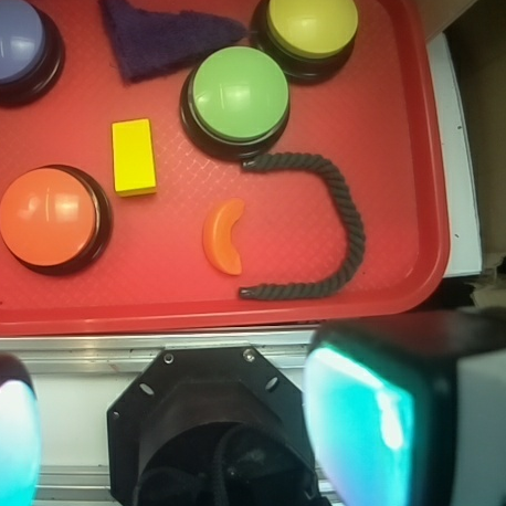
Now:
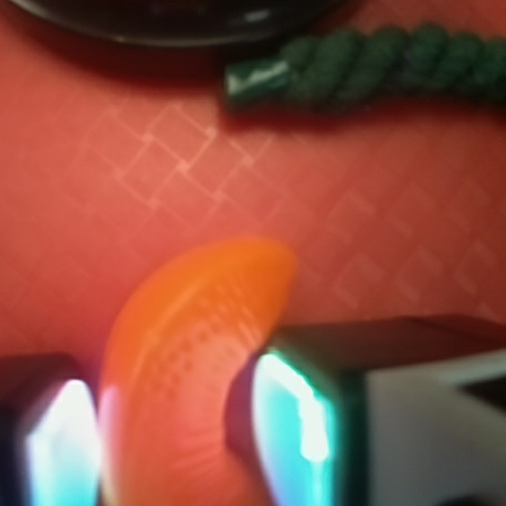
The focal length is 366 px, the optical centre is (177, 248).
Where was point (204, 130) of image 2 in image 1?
[237, 172]
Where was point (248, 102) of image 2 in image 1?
[247, 168]
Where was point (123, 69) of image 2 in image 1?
[219, 157]
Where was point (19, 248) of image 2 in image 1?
[194, 196]
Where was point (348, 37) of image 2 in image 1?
[268, 156]
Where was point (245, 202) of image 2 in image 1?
[245, 189]
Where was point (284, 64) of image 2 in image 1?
[254, 161]
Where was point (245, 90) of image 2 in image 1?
[246, 165]
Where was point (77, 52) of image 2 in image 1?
[209, 153]
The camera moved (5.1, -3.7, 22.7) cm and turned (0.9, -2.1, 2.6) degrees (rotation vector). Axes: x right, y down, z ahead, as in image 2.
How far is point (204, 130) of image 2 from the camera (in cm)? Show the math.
In image 1: (237, 172)
Lens distortion: small
With the camera's turn undone = (237, 172) rotated by (-0.9, 2.1, -2.6) degrees = (247, 175)
Parallax in y = 175 - 130 = 45 px
Pixels from centre = 175 - 248 = -73 px
Depth = (focal length * move down - pixels from centre * move ahead) / parallax = (366 * (-3.7) - (-73) * 22.7) / 45 = (-1354.2 - (-1657.1)) / 45 = 302.9 / 45 = 6.7 cm
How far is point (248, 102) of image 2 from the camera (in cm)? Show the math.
In image 1: (247, 168)
Lens distortion: small
With the camera's turn undone = (247, 168) rotated by (-0.9, 2.1, -2.6) degrees = (257, 170)
Parallax in y = 170 - 102 = 68 px
Pixels from centre = 170 - 248 = -78 px
Depth = (focal length * move down - pixels from centre * move ahead) / parallax = (366 * (-3.7) - (-78) * 22.7) / 68 = (-1354.2 - (-1770.6)) / 68 = 416.4 / 68 = 6.1 cm
